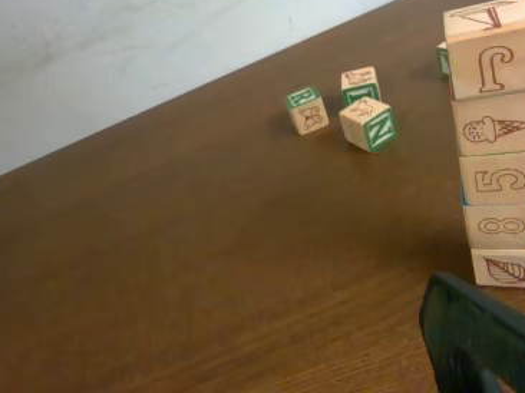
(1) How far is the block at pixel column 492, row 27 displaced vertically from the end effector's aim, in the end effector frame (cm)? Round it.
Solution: Approximately 3 cm up.
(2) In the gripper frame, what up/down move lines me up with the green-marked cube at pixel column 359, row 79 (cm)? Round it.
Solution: Move the gripper 7 cm down.
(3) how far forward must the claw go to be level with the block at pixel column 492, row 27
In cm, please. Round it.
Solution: Approximately 11 cm.
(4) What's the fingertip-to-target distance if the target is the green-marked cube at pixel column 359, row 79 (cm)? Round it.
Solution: 37 cm, roughly.
